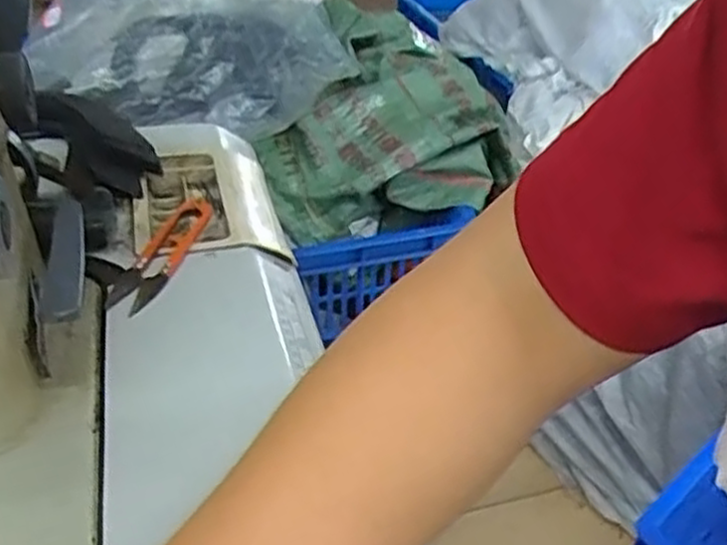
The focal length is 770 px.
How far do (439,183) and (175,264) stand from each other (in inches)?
17.00

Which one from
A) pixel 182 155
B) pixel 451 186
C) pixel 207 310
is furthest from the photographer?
pixel 451 186

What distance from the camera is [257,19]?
0.776m

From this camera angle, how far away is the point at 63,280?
432mm

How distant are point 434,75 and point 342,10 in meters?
0.150

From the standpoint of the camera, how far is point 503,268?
11.94 inches

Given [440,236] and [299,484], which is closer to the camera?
[299,484]

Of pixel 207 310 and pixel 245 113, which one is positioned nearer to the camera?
pixel 207 310

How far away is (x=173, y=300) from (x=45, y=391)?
0.093 meters

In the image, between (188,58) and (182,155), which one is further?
(188,58)

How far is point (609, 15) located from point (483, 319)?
111.3 cm

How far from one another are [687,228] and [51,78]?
0.663 metres

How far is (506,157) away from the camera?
87.9 cm

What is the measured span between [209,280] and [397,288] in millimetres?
181

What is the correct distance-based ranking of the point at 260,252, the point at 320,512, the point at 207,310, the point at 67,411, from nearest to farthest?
the point at 320,512, the point at 67,411, the point at 207,310, the point at 260,252

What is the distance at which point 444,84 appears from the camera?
0.832 metres

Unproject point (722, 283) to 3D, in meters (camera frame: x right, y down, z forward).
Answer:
(0.123, 0.004, 0.264)

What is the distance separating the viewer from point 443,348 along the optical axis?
11.42 inches

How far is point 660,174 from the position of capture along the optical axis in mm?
266

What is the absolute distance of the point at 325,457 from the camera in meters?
0.266

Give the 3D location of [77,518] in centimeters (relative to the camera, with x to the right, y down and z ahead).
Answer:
(-12.2, 10.4, 33.0)

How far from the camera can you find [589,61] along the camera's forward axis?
130.0 centimetres

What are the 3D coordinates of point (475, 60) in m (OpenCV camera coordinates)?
(0.213, -0.402, 1.464)
